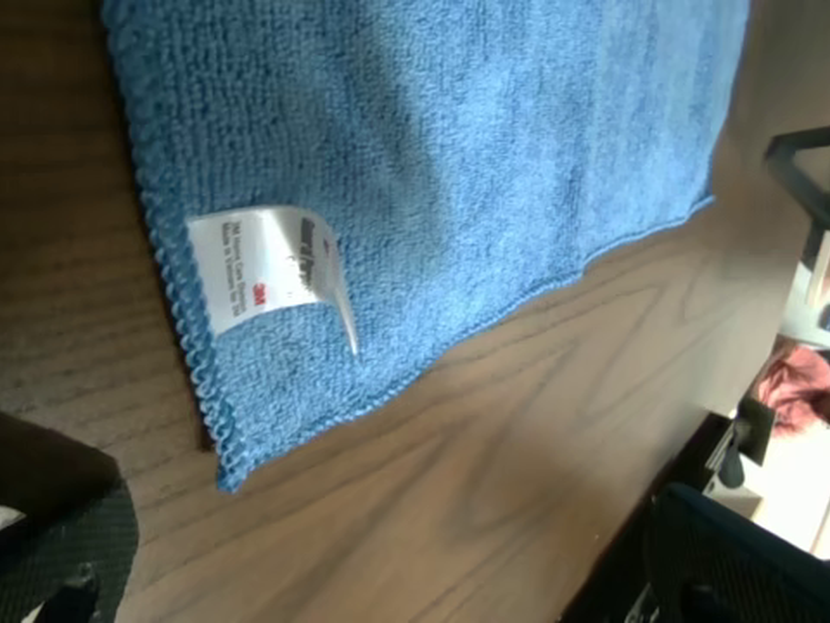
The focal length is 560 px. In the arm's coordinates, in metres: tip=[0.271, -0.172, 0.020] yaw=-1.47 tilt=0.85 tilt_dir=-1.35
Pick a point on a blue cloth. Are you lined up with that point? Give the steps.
Blue cloth: pixel (490, 128)
Spot straight below the gripper: (268, 442)
Error right in the image ≈ 0.075 m
Error up in the image ≈ 0.058 m
Image right, in the arm's axes = (cos(yaw), sin(yaw)) = (cos(-1.47), sin(-1.47)) = (0.101, -0.995)
Image up, in the arm's axes = (-sin(yaw), cos(yaw)) = (0.995, 0.101)
Move = error right × image right + error up × image up = 0.075 × (0.101, -0.995) + 0.058 × (0.995, 0.101) = (0.065, -0.069) m
Target = tip + move = (0.271, -0.172) + (0.065, -0.069) = (0.336, -0.241) m
Distance to move = √(0.065² + (-0.069)²) = 0.095 m
Lined up (within 0.02 m)? 0.095 ≥ 0.02, so no
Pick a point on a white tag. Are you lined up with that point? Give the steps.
White tag: pixel (267, 244)
Spot straight below the gripper: (268, 442)
Error right in the image ≈ 0.003 m
Error up in the image ≈ 0.040 m
Image right, in the arm's axes = (cos(yaw), sin(yaw)) = (cos(-1.47), sin(-1.47)) = (0.101, -0.995)
Image up, in the arm's axes = (-sin(yaw), cos(yaw)) = (0.995, 0.101)
Move = error right × image right + error up × image up = 0.003 × (0.101, -0.995) + 0.040 × (0.995, 0.101) = (0.040, 0.001) m
Target = tip + move = (0.271, -0.172) + (0.040, 0.001) = (0.311, -0.171) m
Distance to move = √(0.040² + 0.001²) = 0.040 m
Lined up (within 0.02 m)? 0.040 ≥ 0.02, so no
